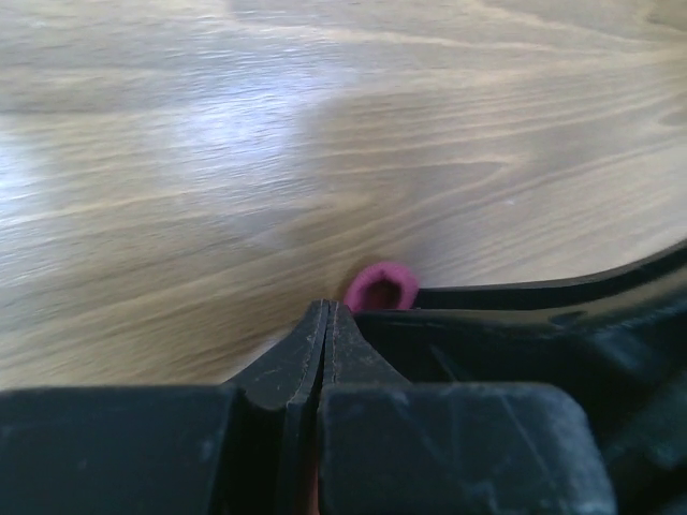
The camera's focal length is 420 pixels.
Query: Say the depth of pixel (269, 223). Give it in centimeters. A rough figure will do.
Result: From the viewpoint of this photo, pixel (269, 223) is 15 centimeters away.
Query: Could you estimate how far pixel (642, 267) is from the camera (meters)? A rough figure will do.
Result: From where the picture was taken, pixel (642, 267) is about 0.13 meters away.
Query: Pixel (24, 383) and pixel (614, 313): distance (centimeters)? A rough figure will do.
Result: The direct distance between pixel (24, 383) and pixel (614, 313) works out to 16 centimeters.
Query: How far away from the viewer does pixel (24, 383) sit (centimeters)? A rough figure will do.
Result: Pixel (24, 383) sits 12 centimeters from the camera.
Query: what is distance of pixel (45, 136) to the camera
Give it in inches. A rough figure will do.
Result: Measured from the camera, pixel (45, 136) is 4 inches away.
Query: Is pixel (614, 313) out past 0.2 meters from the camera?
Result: No
